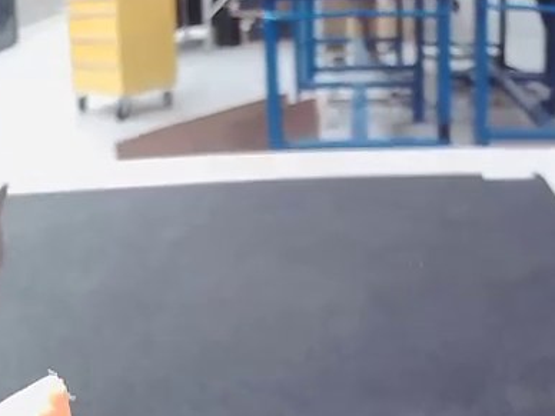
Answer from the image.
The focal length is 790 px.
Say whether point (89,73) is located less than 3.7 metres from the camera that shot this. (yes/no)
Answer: No
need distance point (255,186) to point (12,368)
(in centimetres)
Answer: About 46.7 centimetres
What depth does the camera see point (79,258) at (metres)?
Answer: About 0.791 metres
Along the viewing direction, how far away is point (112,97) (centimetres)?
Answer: About 474.7 centimetres
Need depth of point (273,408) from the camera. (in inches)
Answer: About 20.1 inches
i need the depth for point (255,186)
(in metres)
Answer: About 0.980 metres
